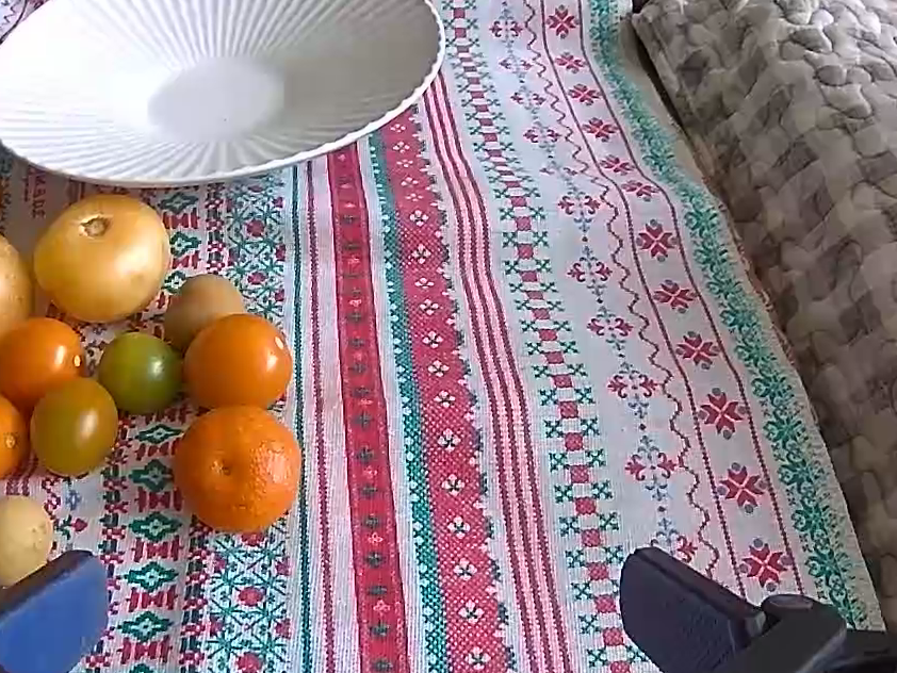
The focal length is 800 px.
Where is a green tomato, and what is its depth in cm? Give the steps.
Pixel: (142, 366)
Opposite edges: (110, 343), (171, 404)
Apparent size = sqrt((171 - 110)^2 + (404 - 343)^2) = 86 px
True size: about 2.9 cm
Depth = focal length * true size / apparent size = 800 * 2.9 / 86 = 27.0 cm
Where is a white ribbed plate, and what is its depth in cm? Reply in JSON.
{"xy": [230, 59], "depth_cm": 38.1}
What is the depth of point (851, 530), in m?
0.233
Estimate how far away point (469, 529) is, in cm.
24.4
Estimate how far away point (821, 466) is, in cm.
24.6
